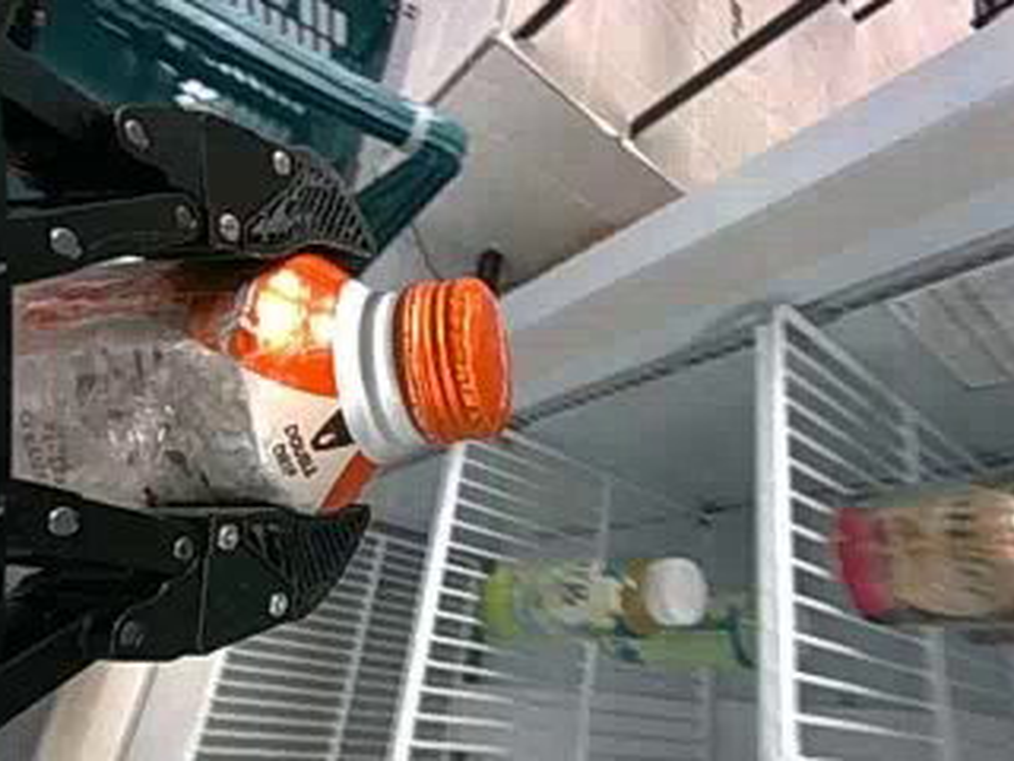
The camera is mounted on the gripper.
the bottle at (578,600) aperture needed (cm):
4.7
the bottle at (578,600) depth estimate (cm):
44.7
